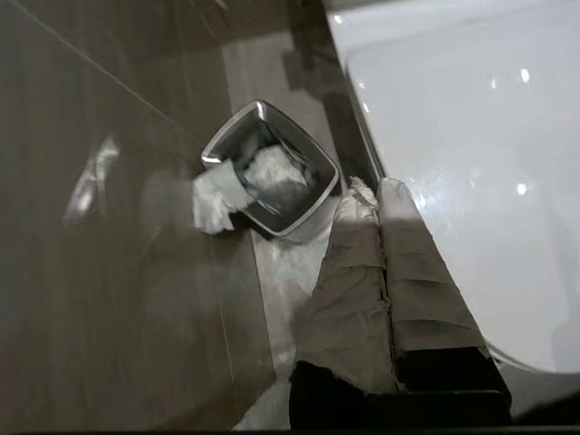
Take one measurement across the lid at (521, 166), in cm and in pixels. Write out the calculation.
Real size: about 47.0 cm
Endpoints: (486, 20), (572, 371)
Size in the image = sqrt((572 - 486)^2 + (371 - 20)^2) = 361 px
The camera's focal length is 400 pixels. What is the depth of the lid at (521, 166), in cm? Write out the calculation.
Depth = focal length * real size / size in the image = 400 * 47.0 / 361 = 52.1 cm
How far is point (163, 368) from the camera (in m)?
0.465
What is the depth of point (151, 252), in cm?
49.2
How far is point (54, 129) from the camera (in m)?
0.354
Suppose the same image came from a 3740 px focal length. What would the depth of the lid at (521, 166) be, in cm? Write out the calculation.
Depth = focal length * real size / size in the image = 3740 * 47.0 / 361 = 486.9 cm
